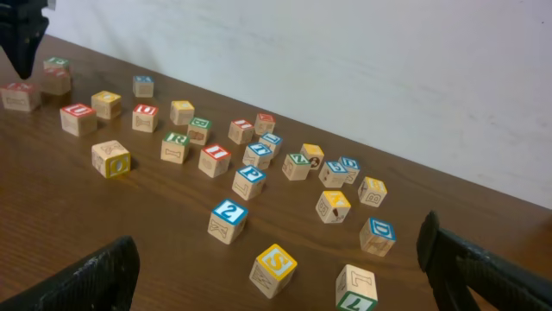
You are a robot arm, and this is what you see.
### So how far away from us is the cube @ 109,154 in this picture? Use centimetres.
31.7 cm, roughly.

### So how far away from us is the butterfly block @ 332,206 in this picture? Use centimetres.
35.3 cm, roughly.

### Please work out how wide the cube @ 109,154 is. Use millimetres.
44 mm

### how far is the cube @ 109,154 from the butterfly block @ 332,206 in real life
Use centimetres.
Roughly 27.1 cm in a straight line.

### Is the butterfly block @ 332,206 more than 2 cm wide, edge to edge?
Yes

